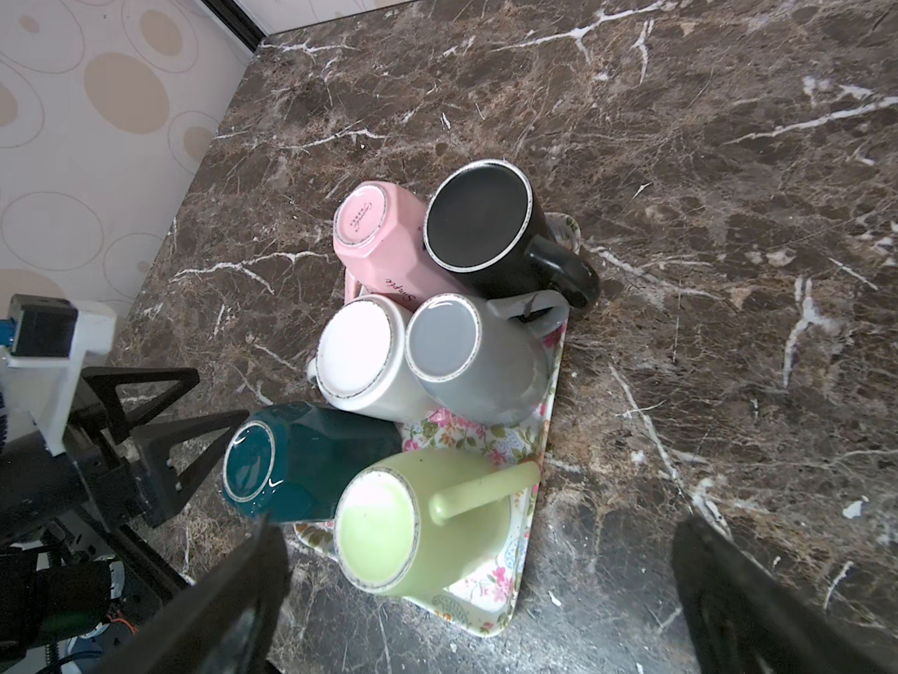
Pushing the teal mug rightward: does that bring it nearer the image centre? yes
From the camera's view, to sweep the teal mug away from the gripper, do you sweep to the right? no
